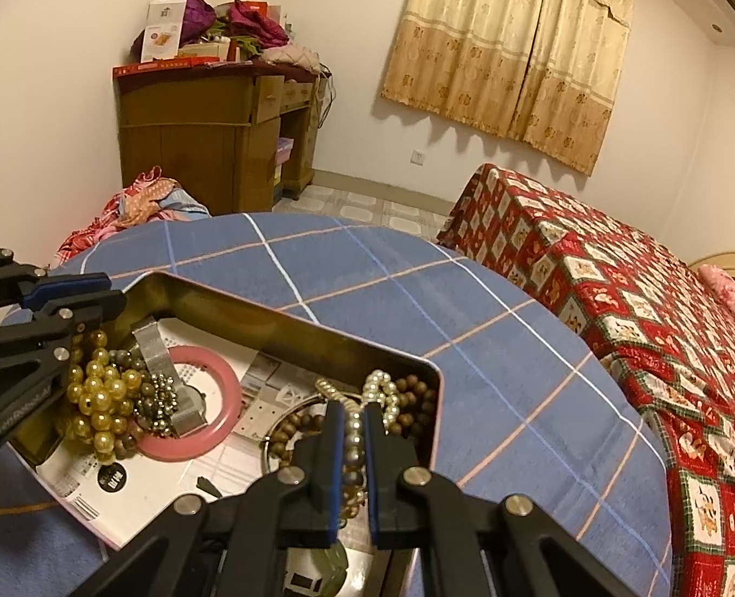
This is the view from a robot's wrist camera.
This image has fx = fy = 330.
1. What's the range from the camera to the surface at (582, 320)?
about 46.4 cm
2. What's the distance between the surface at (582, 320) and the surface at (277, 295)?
about 47.3 cm
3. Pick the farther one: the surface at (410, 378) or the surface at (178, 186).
the surface at (178, 186)
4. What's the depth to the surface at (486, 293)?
about 33.1 cm
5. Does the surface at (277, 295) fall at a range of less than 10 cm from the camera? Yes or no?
no
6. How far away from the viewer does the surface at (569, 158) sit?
about 180.0 cm
